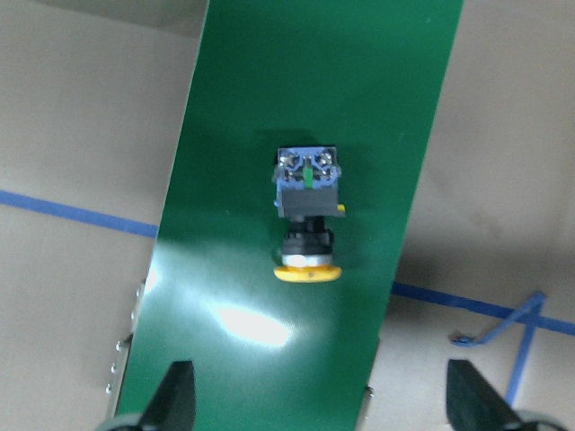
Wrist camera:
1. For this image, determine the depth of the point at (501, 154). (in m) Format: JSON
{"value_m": 0.341}
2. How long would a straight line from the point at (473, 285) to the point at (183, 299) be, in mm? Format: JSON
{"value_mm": 236}
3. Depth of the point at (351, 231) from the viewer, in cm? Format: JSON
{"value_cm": 26.1}
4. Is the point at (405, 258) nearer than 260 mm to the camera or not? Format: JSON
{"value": false}
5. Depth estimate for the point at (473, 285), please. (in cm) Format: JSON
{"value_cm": 34.6}
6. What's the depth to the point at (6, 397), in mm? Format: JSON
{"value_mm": 324}
